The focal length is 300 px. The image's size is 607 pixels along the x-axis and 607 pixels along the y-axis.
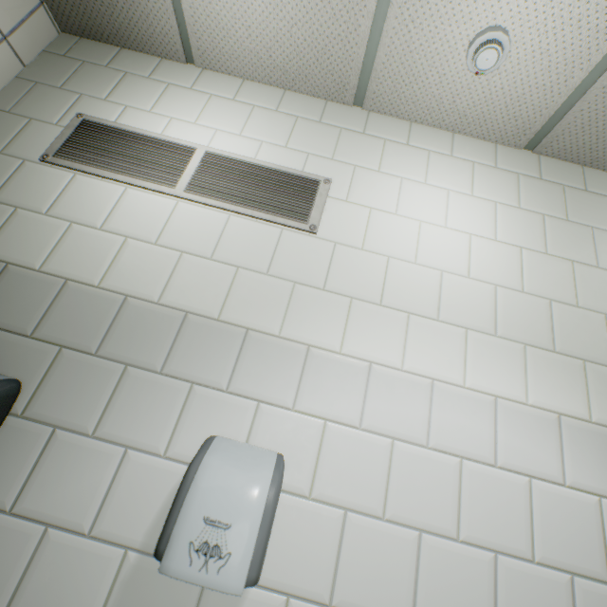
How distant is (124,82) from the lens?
168 centimetres

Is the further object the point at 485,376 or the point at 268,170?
the point at 268,170

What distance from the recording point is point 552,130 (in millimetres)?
1605

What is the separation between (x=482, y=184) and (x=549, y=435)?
122cm

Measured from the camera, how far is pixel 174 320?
46.7 inches

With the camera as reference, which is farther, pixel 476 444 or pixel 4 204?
pixel 4 204

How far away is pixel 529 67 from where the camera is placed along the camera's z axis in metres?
1.40

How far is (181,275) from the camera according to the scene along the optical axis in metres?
1.26

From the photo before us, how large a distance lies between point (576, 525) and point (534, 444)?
262 millimetres

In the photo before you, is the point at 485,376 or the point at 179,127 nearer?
the point at 485,376

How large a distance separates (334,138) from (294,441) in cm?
151

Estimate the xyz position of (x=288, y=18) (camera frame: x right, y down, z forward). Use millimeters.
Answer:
(-71, -1369, 1458)

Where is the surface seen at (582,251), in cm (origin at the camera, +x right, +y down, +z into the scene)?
(137, -25, 149)

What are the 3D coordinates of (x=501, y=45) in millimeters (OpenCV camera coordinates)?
(850, -1107, 1305)

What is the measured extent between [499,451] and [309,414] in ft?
2.30

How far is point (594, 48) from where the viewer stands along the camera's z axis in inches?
50.7

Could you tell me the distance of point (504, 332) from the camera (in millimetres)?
1285

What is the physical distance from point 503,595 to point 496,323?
91 cm

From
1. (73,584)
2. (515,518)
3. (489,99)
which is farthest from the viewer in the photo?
(489,99)

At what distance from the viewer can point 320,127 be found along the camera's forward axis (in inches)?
65.7

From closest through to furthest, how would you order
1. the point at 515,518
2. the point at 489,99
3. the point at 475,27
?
the point at 515,518, the point at 475,27, the point at 489,99

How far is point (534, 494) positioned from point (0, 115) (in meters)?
2.85

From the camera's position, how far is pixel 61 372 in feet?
3.54
